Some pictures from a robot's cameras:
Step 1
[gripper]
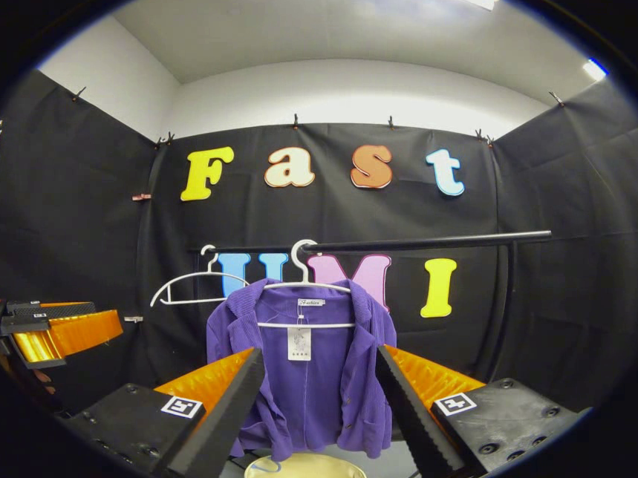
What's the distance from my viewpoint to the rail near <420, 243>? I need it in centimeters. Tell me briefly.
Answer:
It's 33.1 centimetres away.
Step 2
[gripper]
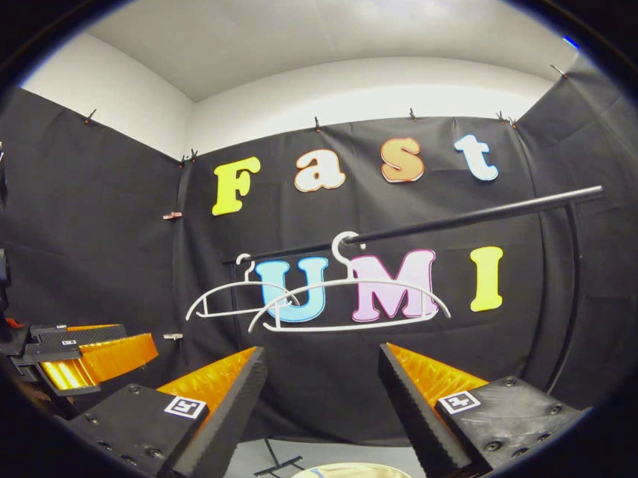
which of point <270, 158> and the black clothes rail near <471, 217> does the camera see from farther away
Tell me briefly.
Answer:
Point <270, 158>, I'd say.
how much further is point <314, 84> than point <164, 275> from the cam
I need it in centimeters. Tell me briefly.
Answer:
Estimated 54.0 centimetres.
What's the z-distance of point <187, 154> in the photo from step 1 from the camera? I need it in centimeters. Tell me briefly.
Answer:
Looks like 104.9 centimetres.
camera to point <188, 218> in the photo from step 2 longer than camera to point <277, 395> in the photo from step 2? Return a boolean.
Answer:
true
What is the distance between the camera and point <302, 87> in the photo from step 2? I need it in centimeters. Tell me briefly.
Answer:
152.5 centimetres.
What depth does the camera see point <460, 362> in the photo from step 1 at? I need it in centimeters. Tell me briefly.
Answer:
Roughly 81.2 centimetres from the viewpoint.
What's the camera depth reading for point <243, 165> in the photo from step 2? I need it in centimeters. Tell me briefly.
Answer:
Somewhere near 109.5 centimetres.
